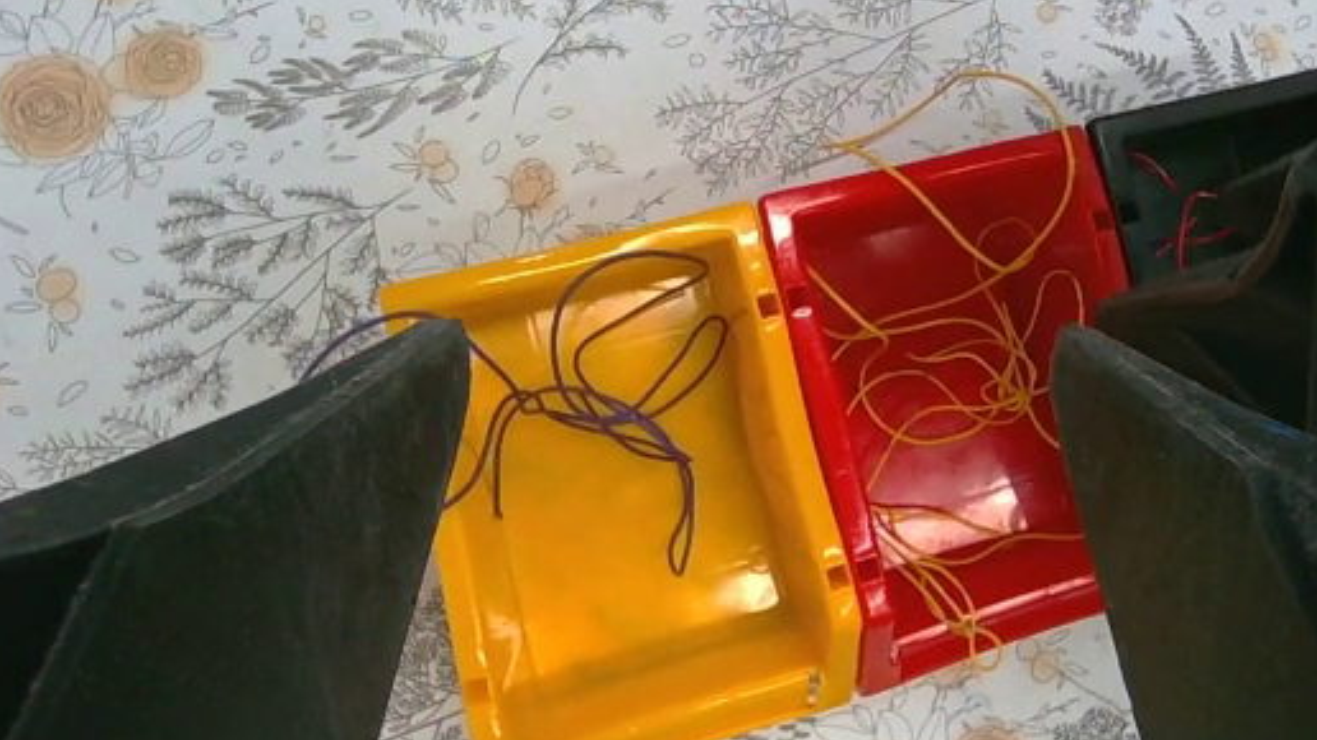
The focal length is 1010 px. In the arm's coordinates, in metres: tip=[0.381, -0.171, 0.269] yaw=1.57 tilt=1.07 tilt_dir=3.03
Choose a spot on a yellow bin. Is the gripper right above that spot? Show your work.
Yellow bin: pixel (603, 664)
Going straight down, the gripper lands at: (637, 382)
Error right in the picture ≈ -0.009 m
Error up in the picture ≈ -0.104 m
Picture right, in the arm's axes = (cos(yaw), sin(yaw)) = (cos(1.57), sin(1.57)) = (0.001, 1.000)
Picture up, in the arm's axes = (-sin(yaw), cos(yaw)) = (-1.000, 0.001)
Move = error right × picture right + error up × picture up = -0.009 × (0.001, 1.000) + (-0.104) × (-1.000, 0.001) = (0.104, -0.009) m
Target = tip + move = (0.381, -0.171) + (0.104, -0.009) = (0.485, -0.180) m
Distance to move = √(0.104² + (-0.009)²) = 0.104 m
Lined up (within 0.02 m)? 0.104 ≥ 0.02, so no
